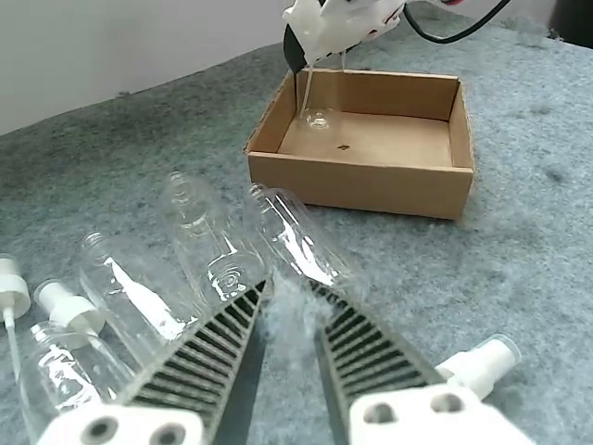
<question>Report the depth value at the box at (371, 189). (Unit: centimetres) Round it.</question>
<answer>Approx. 29 cm.</answer>
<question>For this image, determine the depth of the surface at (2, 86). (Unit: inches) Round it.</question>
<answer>Approx. 15 in.</answer>
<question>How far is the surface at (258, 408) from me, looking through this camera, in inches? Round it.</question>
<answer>Approx. 8 in.</answer>
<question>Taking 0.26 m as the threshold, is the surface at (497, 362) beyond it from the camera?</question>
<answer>No.</answer>
